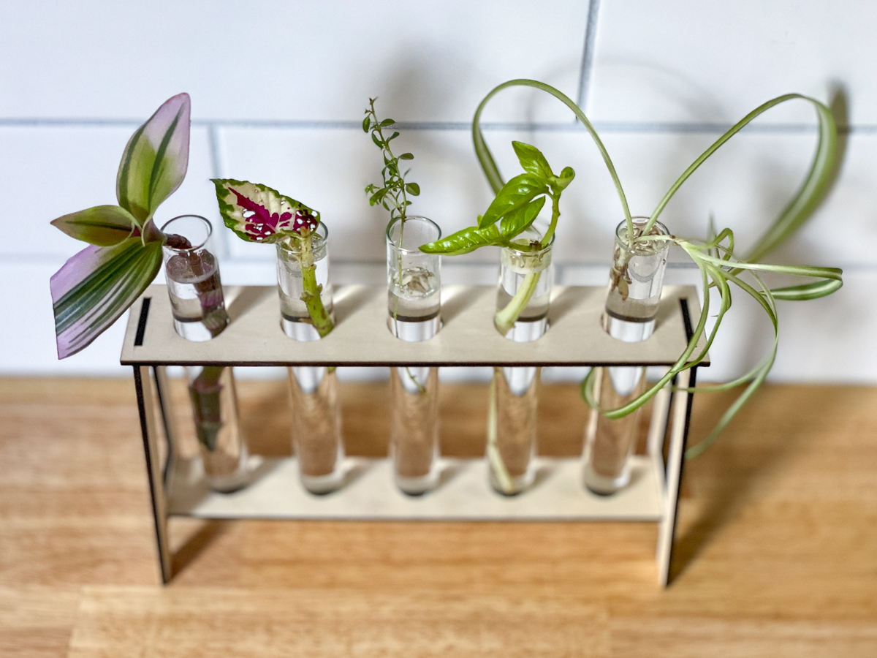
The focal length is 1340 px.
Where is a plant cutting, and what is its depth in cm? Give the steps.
Location: (141, 262)
Edges: (127, 143), (215, 487)
Apparent span = √((215 − 127)² + (487 − 143)²) = 355 px
True span ≈ 15.1 cm
Depth = focal length × true span / apparent span = 1340 × 15.1 / 355 = 57.0 cm
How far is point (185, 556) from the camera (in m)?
0.68
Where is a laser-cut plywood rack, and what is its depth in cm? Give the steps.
Location: (389, 351)
Edges: (139, 403), (687, 417)
Apparent span = √((687 − 139)² + (417 − 403)²) = 548 px
True span ≈ 26.3 cm
Depth = focal length × true span / apparent span = 1340 × 26.3 / 548 = 64.3 cm
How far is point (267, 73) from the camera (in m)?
0.63
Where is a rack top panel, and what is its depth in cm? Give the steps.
Location: (384, 346)
Edges: (126, 333), (696, 324)
Apparent span = √((696 − 126)² + (333 − 324)²) = 570 px
True span ≈ 26.3 cm
Depth = focal length × true span / apparent span = 1340 × 26.3 / 570 = 61.8 cm
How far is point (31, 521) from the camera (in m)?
0.69
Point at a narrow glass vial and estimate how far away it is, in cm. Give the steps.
Location: (623, 327)
Edges: (602, 493), (644, 219)
Apparent span = √((644 − 602)² + (493 − 219)²) = 277 px
True span ≈ 12.8 cm
Depth = focal length × true span / apparent span = 1340 × 12.8 / 277 = 61.9 cm
